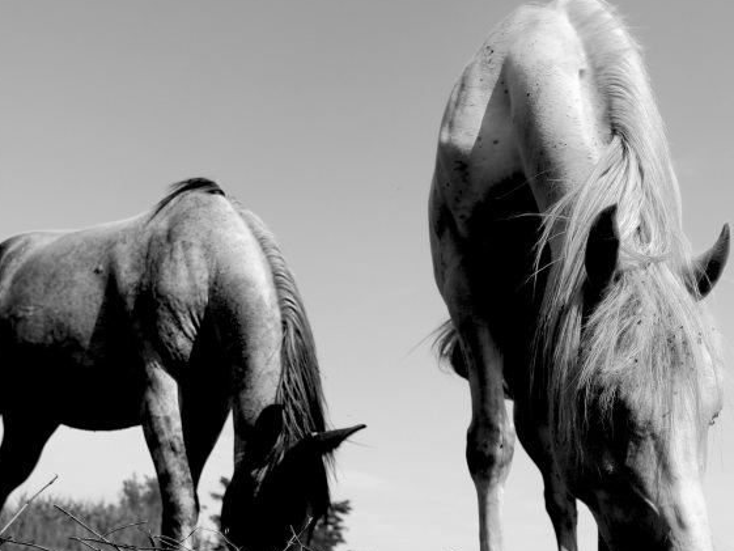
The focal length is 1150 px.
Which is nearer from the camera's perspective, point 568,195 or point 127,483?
point 568,195

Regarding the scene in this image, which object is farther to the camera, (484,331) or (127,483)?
(127,483)

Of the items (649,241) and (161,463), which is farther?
(161,463)

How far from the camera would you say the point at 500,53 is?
572cm

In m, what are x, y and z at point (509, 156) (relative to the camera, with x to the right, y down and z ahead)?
(0.65, -0.54, 5.18)

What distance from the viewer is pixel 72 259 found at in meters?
8.64

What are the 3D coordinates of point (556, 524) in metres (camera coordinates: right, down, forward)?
(0.87, 1.14, 5.25)

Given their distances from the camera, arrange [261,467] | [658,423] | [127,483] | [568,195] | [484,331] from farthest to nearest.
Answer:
[127,483]
[261,467]
[484,331]
[568,195]
[658,423]

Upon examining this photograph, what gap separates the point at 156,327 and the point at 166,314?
11 cm

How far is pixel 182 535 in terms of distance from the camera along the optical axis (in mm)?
6814

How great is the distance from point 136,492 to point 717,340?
74.0ft

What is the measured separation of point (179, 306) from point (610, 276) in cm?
420

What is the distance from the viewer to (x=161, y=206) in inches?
323

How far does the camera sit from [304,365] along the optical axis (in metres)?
7.02

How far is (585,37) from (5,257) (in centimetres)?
602

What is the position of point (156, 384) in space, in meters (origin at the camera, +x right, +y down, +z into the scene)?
(-1.31, 0.67, 7.36)

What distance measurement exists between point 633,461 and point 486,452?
1.48 metres

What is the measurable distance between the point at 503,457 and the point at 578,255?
4.31ft

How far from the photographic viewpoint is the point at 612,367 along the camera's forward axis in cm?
353

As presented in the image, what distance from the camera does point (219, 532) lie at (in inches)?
242

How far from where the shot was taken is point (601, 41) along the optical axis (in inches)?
204

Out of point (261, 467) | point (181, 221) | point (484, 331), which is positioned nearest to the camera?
point (484, 331)

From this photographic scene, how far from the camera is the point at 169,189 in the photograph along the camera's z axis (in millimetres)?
8301
